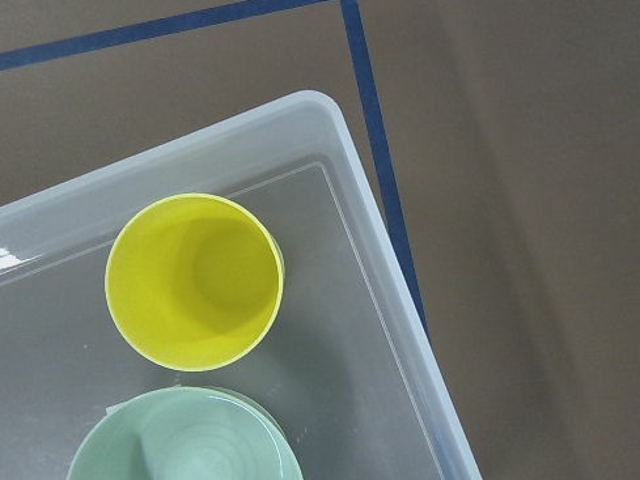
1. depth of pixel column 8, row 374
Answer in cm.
35.9 centimeters.
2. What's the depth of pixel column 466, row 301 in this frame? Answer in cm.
34.3 centimeters.
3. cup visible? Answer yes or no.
Yes.
